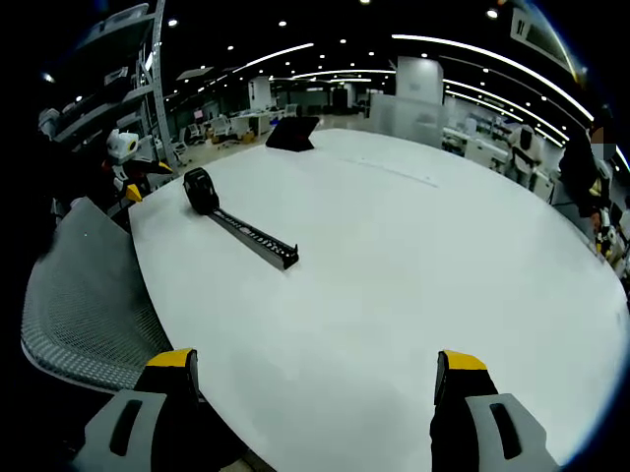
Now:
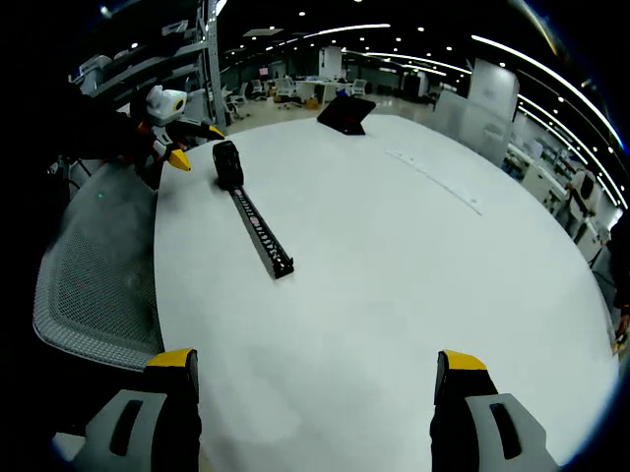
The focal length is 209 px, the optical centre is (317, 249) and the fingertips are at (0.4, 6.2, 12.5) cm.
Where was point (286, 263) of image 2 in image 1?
[291, 253]
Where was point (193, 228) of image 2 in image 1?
[181, 250]
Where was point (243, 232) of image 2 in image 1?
[234, 242]
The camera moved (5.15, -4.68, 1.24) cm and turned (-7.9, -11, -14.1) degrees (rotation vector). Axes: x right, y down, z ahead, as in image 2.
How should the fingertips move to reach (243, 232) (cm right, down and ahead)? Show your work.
In image 1: (234, 242)
Lens distortion: small
Corrected for the turn = (234, 242) rotated by (7.9, 11, 14.1) degrees = (284, 200)
Disparity in x = 284 - 243 = 41 px
Pixels from centre = 284 - 317 = -33 px
Depth = (focal length · move right - pixels from centre · move ahead) / disparity = (209 · 5.15 - (-33) · 1.24) / 41 = (1076.35 - (-40.92)) / 41 = 1117.27 / 41 = 27.3 cm
Right of the camera ≈ -10.1 cm
Down from the camera ≈ -2.3 cm
From the fingertips = (right, down, depth) - fingertips = (-10.1, -2.3, 27.3) - (0.4, 6.2, 12.5) = (-10.5, -8.5, 14.8) cm
Between the fingers? no
